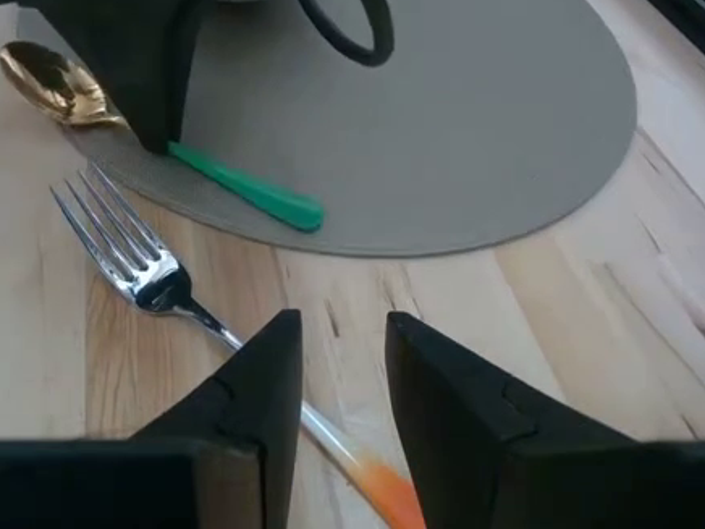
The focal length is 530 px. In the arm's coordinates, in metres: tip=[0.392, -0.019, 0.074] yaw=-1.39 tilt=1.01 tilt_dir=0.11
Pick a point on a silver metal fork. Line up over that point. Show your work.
Silver metal fork: at (136, 264)
Where the gripper would land: (300, 457)
Offset right in the image ≈ -0.067 m
Offset up in the image ≈ 0.072 m
Image right, in the arm's axes = (cos(yaw), sin(yaw)) = (cos(-1.39), sin(-1.39)) = (0.180, -0.984)
Image up, in the arm's axes = (-sin(yaw), cos(yaw)) = (0.984, 0.180)
Move = offset right × image right + offset up × image up = -0.067 × (0.180, -0.984) + 0.072 × (0.984, 0.180) = (0.059, 0.079) m
Goal = tip + move = (0.392, -0.019) + (0.059, 0.079) = (0.451, 0.060) m
Distance to move = √(0.059² + 0.079²) = 0.099 m
Lined up already (within 0.02 m)? 0.099 ≥ 0.02, so no
